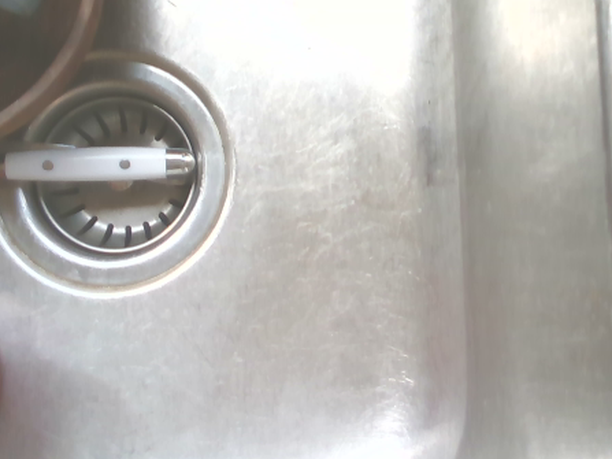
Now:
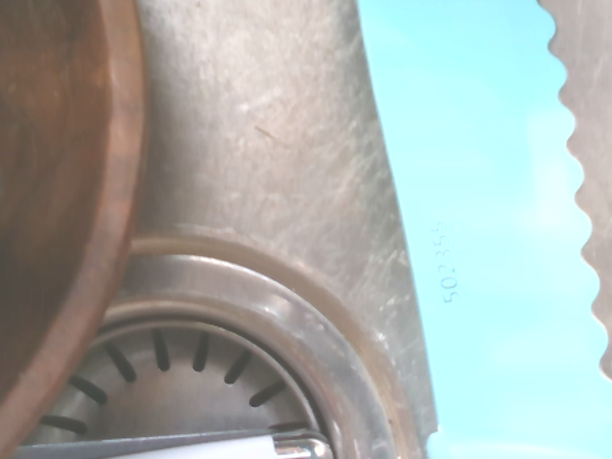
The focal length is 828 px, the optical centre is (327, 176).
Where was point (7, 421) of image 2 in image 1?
[38, 91]
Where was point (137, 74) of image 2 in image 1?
out of view
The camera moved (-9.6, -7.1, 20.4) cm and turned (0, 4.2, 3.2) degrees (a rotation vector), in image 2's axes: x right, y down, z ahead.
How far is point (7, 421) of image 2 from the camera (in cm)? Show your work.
Match in image 1: (38, 91)
Lens distortion: small
Corrected for the turn = (38, 91) rotated by (0, -4.2, -3.2) degrees = (-36, 107)
Shift in y = 107 - 421 = -314 px
Pixels from centre = 107 - 176 = -69 px
Depth = (focal length * move down - pixels from centre * move ahead) / shift = (828 * (-7.1) - (-69) * 20.4) / (-314) = (-5878.8 - (-1407.6)) / (-314) = -4471.2 / (-314) = 14.2 cm
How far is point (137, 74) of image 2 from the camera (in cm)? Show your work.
Match in image 1: out of view, so can't triangulate
Depth by eye ≈ 15.1 cm
